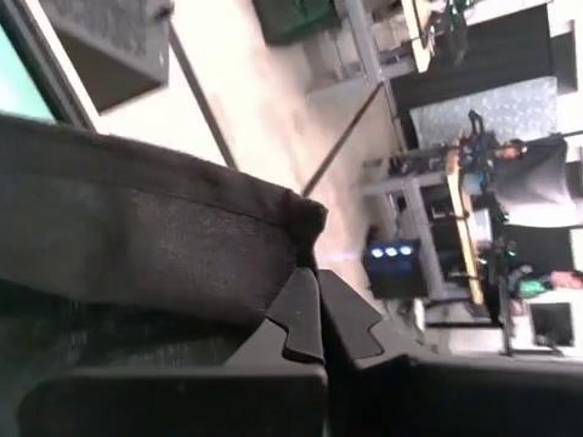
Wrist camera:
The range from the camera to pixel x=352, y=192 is 3.5 meters.
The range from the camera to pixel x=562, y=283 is 3.7 meters.
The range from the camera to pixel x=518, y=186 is 3.7 meters.
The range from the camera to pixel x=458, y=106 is 4.6 meters.
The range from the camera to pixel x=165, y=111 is 1.7 meters.
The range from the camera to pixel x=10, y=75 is 0.3 meters.
